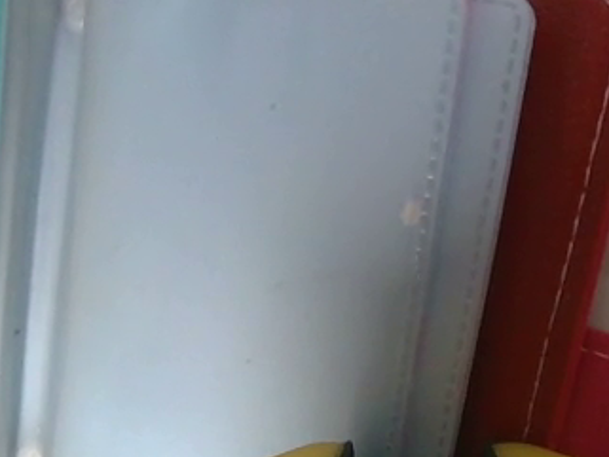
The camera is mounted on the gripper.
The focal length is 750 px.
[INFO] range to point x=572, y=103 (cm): 8.1
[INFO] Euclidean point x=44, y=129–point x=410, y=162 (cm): 5.6
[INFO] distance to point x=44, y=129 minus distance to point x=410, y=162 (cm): 2.7
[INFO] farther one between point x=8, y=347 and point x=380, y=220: point x=8, y=347
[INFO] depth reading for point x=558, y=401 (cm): 8.8
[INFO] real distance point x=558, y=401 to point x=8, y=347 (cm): 8.3
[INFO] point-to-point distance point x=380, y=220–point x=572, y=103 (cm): 2.6
